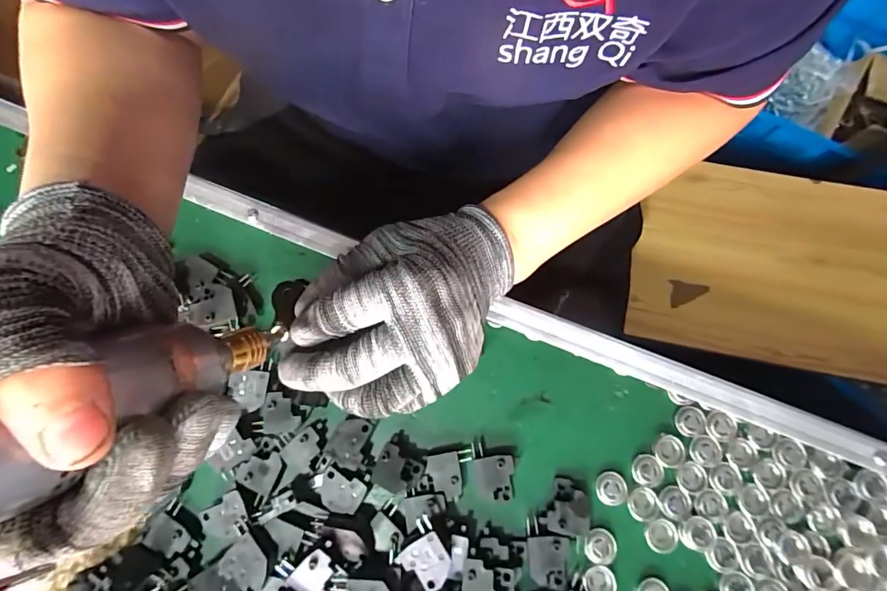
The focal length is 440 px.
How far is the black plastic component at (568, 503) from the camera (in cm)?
26.4
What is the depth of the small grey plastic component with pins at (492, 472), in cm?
27.1
